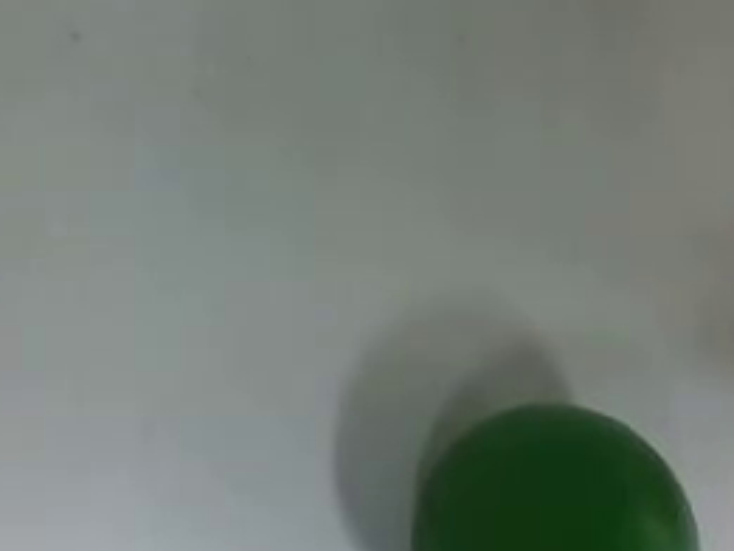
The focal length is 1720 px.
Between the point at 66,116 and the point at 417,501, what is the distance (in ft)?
0.265

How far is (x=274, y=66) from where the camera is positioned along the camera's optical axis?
25.7 cm

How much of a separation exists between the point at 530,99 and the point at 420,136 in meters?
0.020

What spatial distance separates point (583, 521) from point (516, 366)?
37 millimetres

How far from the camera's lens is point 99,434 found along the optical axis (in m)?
0.254

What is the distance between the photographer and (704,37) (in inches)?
11.33

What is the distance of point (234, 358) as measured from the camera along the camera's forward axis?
0.261m

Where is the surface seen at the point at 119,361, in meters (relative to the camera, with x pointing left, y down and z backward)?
(0.036, 0.013, -0.254)

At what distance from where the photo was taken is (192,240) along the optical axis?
0.838ft

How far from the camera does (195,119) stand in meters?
0.253

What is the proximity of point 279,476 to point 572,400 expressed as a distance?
0.052m

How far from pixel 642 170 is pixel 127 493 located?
0.326 feet

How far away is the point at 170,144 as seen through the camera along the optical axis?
252 mm

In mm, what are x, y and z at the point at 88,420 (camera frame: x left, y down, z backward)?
(41, 21, -253)

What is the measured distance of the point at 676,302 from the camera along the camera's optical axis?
0.292 metres

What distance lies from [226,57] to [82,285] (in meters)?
0.040

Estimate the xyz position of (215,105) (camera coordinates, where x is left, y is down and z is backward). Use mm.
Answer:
(23, -25, -254)

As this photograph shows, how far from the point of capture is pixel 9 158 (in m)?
0.242
